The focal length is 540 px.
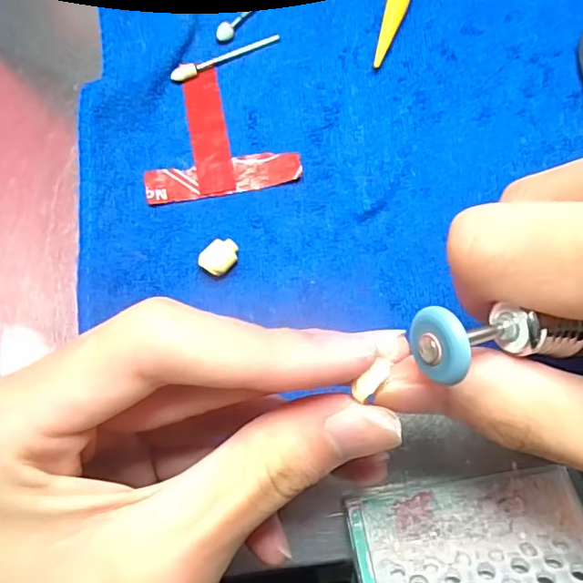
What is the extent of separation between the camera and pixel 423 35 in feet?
0.721

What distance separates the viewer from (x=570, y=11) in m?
0.222

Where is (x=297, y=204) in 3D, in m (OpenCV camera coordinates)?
(0.002, -0.033, 0.202)

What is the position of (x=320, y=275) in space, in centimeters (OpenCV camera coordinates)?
(1.0, -0.6, 19.5)

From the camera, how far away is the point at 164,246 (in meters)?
0.200

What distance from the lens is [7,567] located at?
11.0cm

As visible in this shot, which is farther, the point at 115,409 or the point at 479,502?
the point at 479,502

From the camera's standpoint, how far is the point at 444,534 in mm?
165

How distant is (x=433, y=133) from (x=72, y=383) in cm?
16.1

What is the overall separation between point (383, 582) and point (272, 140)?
15.6 centimetres

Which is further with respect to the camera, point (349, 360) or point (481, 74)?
point (481, 74)

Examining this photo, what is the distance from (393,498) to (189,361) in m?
0.097

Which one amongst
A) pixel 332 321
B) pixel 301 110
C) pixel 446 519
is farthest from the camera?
pixel 301 110

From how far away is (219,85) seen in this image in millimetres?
216

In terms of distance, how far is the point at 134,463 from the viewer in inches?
6.19

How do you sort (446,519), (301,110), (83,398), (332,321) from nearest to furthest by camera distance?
(83,398), (446,519), (332,321), (301,110)

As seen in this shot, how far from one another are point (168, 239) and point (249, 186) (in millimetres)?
36

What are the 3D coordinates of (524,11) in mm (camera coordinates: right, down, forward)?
(96, -116, 223)

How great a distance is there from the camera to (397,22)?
0.217m

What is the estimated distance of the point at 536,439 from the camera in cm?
10.6

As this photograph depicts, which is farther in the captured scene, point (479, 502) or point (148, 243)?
point (148, 243)

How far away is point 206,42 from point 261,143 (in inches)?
2.06

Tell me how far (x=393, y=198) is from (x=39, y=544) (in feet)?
0.507
